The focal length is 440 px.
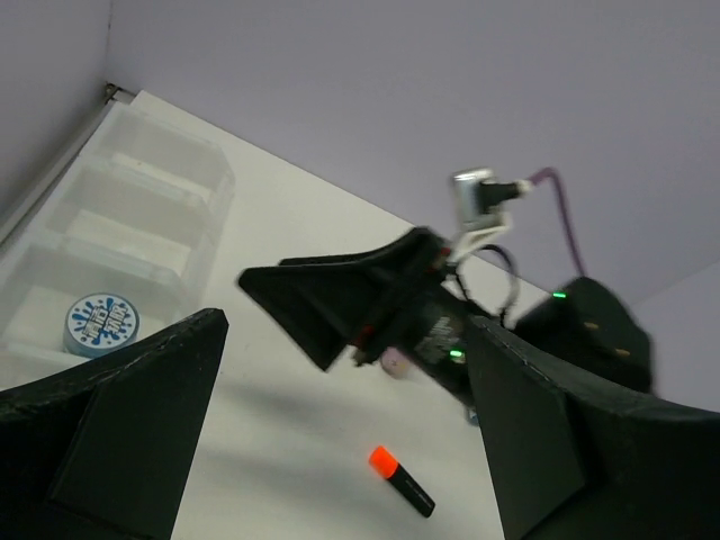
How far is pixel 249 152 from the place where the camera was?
2.537 ft

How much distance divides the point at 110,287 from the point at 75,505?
1.525 ft

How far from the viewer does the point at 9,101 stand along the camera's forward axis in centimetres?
46.8

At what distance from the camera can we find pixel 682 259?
3.020ft

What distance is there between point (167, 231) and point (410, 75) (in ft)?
1.378

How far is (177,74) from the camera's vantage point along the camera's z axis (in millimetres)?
696

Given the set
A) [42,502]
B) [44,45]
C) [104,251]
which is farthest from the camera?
[44,45]

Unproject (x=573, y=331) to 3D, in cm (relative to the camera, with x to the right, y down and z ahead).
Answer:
(11.4, 3.1, 23.6)

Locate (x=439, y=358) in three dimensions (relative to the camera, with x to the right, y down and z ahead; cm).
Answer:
(5.1, 5.4, 28.5)

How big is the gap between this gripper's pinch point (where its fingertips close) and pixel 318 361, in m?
0.119

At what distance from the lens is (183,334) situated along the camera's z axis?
0.121 meters

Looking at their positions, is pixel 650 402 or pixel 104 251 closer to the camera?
pixel 650 402

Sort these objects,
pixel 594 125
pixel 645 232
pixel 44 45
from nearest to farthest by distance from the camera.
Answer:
1. pixel 44 45
2. pixel 594 125
3. pixel 645 232

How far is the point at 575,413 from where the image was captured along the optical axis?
73 millimetres

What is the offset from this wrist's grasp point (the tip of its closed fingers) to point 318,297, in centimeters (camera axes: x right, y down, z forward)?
(-1.8, -0.3, 11.1)

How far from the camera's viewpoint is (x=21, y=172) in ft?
1.782

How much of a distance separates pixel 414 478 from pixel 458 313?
390 millimetres

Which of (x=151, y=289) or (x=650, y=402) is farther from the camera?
(x=151, y=289)

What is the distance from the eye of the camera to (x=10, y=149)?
19.81 inches

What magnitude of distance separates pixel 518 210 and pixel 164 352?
843mm

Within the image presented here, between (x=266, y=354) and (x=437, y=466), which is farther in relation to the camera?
(x=437, y=466)

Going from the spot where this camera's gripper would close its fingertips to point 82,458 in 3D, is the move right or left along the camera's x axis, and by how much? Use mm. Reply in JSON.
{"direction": "left", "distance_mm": 43}

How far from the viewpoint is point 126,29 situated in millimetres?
647

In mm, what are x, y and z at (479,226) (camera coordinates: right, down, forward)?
(78, -31, 290)

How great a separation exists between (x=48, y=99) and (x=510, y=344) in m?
0.660

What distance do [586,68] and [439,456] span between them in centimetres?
59.9

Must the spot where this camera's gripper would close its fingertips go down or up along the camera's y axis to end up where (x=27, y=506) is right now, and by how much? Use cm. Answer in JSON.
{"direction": "down", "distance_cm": 1.9}
